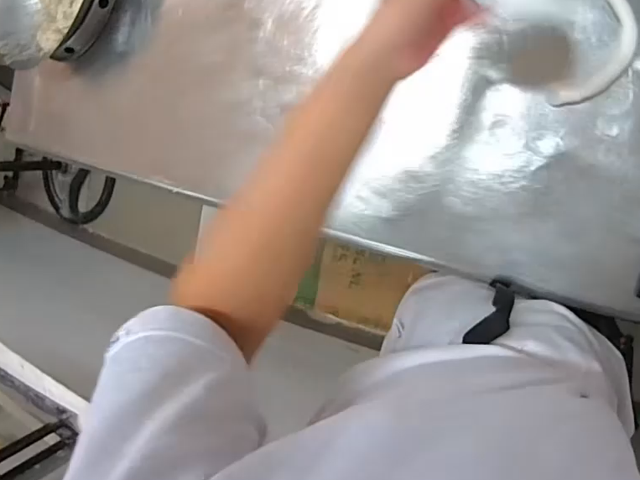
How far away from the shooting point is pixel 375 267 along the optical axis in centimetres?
143.8

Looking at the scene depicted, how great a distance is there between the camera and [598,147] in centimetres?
51.3

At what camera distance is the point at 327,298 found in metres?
1.553

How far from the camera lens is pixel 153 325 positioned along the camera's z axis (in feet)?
0.979

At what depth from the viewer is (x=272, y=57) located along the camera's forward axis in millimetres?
645

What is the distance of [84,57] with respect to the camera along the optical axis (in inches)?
31.25

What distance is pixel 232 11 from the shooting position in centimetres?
66.4
